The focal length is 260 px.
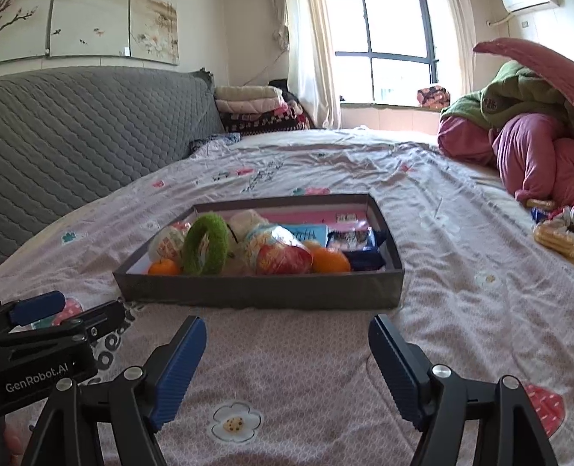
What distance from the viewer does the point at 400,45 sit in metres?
2.614

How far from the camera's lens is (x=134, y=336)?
0.646 feet

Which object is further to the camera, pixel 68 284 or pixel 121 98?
pixel 121 98

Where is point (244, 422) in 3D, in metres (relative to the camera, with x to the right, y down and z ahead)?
(-0.027, 0.118, 0.132)

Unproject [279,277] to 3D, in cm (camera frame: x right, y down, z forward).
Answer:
(-0.6, 3.6, 21.2)

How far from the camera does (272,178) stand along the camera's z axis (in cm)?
62.2

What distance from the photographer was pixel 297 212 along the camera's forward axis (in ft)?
1.385

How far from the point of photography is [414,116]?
2.487m

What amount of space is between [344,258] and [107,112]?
1084 mm

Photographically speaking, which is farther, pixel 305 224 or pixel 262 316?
pixel 305 224

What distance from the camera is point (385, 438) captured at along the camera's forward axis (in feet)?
0.352

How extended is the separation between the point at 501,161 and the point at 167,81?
5.207ft

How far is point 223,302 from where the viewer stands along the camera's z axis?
0.761 ft

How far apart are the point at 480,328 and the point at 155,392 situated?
0.227 metres

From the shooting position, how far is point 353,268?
0.232 metres

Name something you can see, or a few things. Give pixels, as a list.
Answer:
- pink bedding (548, 155)

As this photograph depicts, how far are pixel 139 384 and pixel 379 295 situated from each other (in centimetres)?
19.1
